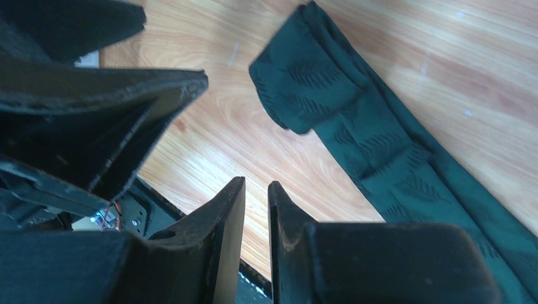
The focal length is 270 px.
How far do I shift left or right to line up with the dark green leaf-printed fabric necktie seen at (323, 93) (centimeters)? Number only. Positive means right.
=> +4.0
From where this photo was taken, how far away is the dark green leaf-printed fabric necktie (centimeters)? Number only.
=> 16.1
